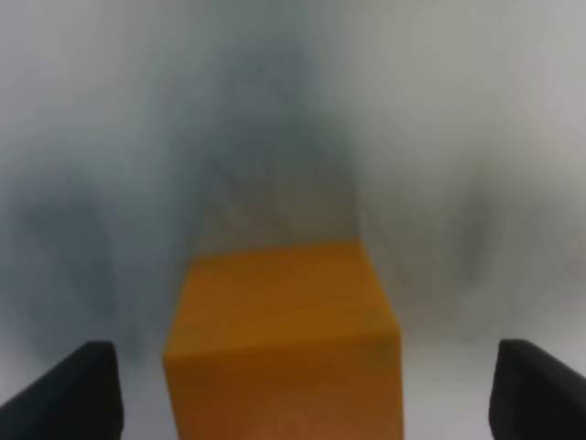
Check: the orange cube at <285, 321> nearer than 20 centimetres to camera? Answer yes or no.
yes

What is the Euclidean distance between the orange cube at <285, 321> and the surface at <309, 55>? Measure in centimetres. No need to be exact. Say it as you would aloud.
six centimetres

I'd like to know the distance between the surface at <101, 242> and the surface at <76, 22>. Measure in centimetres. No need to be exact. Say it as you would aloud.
five centimetres

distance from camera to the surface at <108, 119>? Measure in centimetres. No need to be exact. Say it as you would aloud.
twelve centimetres

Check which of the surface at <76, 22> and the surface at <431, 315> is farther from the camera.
the surface at <431, 315>

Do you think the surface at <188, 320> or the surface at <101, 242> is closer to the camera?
the surface at <188, 320>

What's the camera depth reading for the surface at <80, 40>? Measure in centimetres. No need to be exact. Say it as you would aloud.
twelve centimetres

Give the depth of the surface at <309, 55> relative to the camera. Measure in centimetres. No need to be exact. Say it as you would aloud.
twelve centimetres

